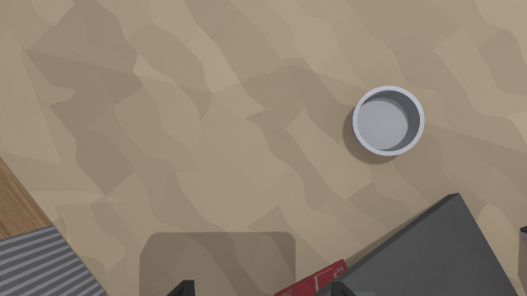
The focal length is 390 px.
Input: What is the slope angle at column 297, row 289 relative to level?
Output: about 90°
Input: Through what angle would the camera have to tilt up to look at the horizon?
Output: about 85°
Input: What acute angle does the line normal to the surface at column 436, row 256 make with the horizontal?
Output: about 62°
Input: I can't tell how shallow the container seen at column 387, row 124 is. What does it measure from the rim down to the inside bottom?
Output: about 1.6cm
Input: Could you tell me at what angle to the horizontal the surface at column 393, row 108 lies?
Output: about 0°
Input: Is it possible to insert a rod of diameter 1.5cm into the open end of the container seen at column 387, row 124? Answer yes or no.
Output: yes
